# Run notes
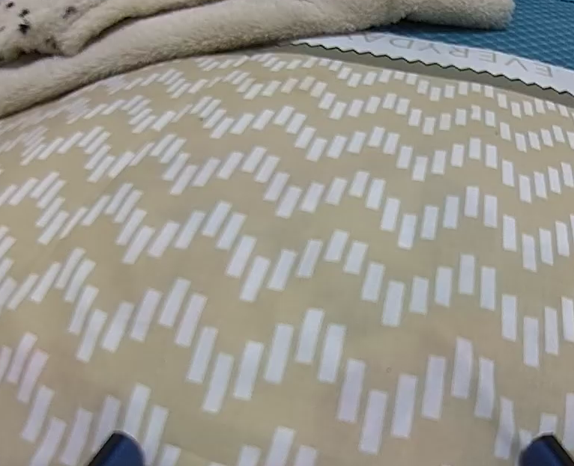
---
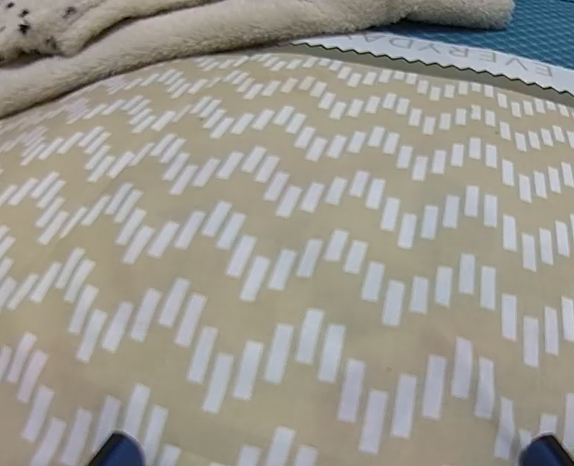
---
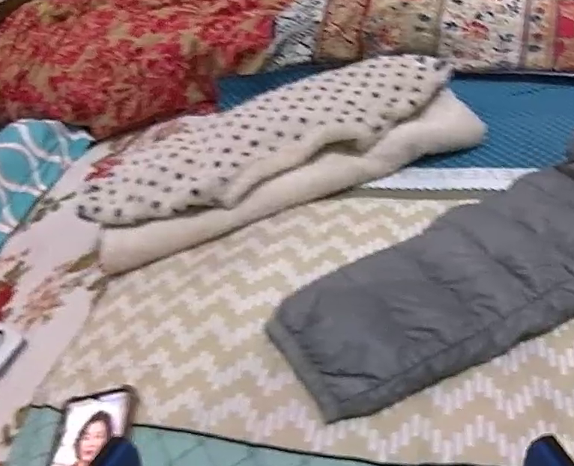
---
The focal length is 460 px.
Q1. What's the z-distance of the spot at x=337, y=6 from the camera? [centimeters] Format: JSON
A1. {"answer_cm": 69.7}

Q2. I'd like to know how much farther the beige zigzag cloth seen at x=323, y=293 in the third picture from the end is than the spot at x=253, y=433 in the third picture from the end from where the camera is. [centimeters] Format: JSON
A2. {"answer_cm": 2.8}

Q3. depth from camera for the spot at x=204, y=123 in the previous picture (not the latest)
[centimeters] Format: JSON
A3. {"answer_cm": 19.5}

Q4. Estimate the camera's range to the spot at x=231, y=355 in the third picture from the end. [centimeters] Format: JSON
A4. {"answer_cm": 11.8}

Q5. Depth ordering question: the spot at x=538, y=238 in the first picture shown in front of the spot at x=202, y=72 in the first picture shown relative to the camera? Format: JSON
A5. {"answer": true}

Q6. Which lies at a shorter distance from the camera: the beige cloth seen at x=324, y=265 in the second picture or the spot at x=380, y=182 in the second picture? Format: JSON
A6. {"answer": "beige cloth seen at x=324, y=265 in the second picture"}

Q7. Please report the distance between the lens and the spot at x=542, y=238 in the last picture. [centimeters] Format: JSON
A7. {"answer_cm": 32.4}

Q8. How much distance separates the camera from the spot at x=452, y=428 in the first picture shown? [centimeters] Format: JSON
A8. {"answer_cm": 9.7}

